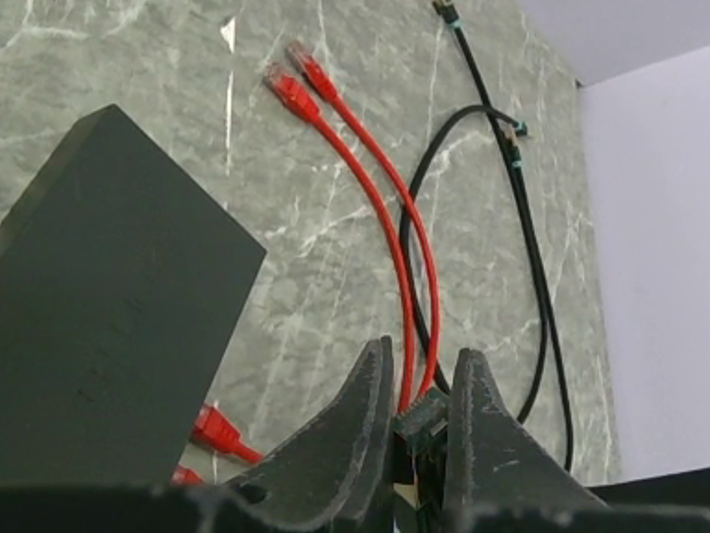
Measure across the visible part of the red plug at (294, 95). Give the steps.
True size ≈ 4.4 cm
Opposite edges: (267, 68), (318, 119)
Apparent size = √((318 - 267)² + (119 - 68)²) = 72 px
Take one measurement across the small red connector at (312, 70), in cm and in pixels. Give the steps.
True size ≈ 4.7 cm
Opposite edges: (291, 43), (337, 103)
Apparent size = √((337 - 291)² + (103 - 43)²) = 76 px
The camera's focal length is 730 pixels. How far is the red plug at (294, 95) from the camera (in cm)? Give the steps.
Depth = focal length × true size / apparent size = 730 × 4.4 / 72 = 44.6 cm
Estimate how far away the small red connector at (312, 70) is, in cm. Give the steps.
Depth = focal length × true size / apparent size = 730 × 4.7 / 76 = 45.1 cm
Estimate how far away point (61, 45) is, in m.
0.310
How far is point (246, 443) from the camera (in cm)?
35.6
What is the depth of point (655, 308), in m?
0.903
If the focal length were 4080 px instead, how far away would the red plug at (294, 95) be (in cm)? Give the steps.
Depth = focal length × true size / apparent size = 4080 × 4.4 / 72 = 249.3 cm
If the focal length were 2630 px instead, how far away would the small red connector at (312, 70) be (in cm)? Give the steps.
Depth = focal length × true size / apparent size = 2630 × 4.7 / 76 = 162.6 cm
